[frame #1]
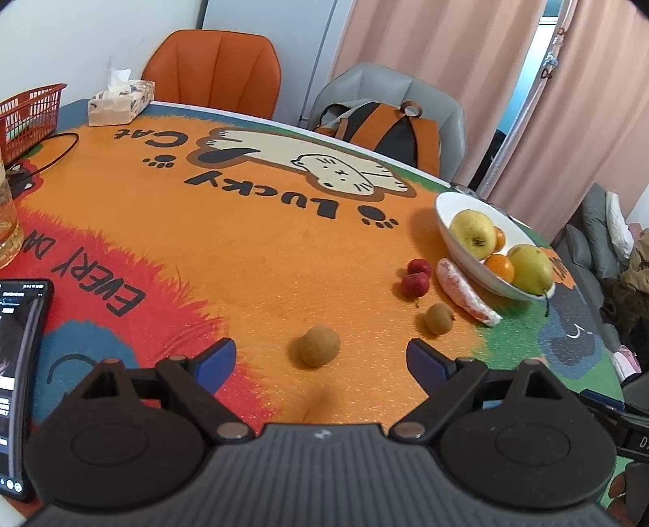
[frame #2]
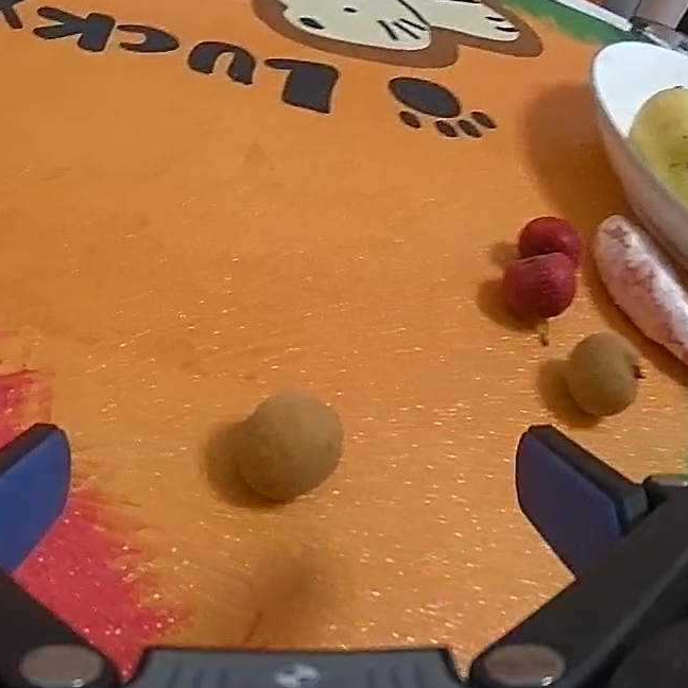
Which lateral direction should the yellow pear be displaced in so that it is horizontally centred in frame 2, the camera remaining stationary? left
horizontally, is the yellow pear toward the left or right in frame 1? right
